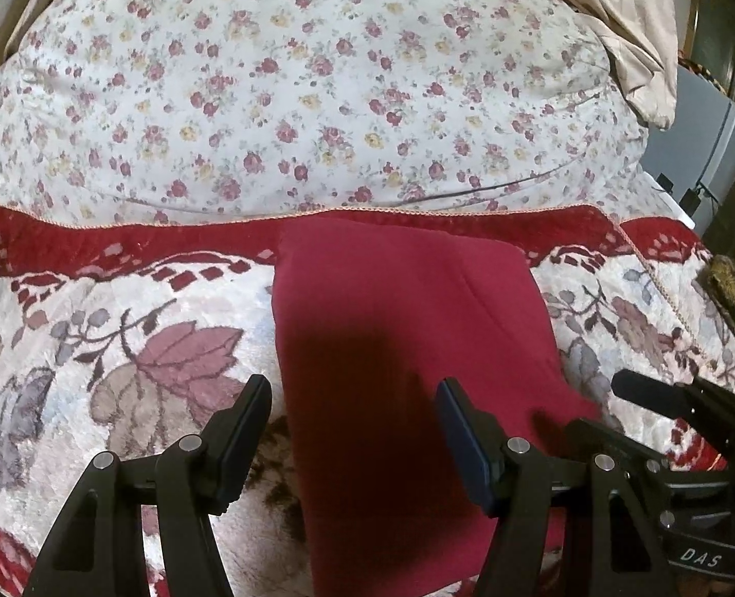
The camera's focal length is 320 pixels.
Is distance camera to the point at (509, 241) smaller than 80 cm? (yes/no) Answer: yes
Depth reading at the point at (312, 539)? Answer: 11.3 cm or so.
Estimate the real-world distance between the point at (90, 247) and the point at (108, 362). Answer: They're about 24.7 cm apart.
